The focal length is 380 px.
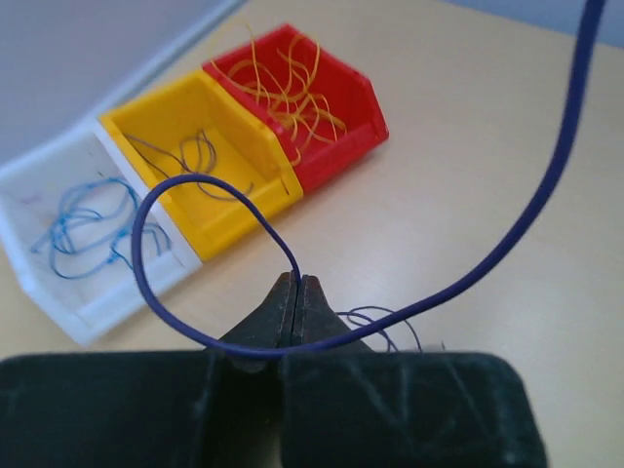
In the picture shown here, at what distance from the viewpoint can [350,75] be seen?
0.400 meters

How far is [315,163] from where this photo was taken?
0.385m

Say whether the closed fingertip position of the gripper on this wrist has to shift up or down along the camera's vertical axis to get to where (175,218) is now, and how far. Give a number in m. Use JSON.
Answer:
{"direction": "up", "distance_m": 0.034}

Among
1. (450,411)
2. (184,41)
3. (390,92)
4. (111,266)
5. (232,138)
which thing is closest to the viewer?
(450,411)

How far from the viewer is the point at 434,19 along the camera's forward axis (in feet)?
1.880

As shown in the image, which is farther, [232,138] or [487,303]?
[232,138]

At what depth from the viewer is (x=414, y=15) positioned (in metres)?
0.581

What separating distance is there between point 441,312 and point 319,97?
10.86 inches

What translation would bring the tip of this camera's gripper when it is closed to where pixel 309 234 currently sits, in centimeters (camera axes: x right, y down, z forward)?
(0.0, -2.1, 24.6)

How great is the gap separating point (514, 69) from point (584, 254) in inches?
11.08

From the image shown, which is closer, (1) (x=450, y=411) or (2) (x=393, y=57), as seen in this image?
(1) (x=450, y=411)

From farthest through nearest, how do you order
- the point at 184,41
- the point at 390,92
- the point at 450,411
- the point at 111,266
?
the point at 184,41 > the point at 390,92 > the point at 111,266 > the point at 450,411

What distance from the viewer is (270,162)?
0.379 metres

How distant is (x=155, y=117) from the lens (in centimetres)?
40.8

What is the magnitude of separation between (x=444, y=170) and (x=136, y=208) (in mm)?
343

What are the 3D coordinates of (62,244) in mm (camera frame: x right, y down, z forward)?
(-262, 5, 392)

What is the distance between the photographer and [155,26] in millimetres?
533

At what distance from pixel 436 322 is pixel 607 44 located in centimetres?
50.1

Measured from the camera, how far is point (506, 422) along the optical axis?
0.030 m

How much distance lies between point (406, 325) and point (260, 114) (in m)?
0.242

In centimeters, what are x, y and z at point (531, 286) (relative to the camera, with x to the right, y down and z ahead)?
(20.5, 4.4, 35.8)

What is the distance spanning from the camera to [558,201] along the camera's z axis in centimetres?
40.3

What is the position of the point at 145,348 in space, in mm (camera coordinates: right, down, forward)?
(-153, 99, 343)

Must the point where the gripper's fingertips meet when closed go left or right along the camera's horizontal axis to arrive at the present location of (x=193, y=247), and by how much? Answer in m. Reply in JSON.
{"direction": "left", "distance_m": 0.103}

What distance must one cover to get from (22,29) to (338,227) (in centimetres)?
39.3

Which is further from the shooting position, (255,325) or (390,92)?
(390,92)

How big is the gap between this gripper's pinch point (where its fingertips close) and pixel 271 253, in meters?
0.241
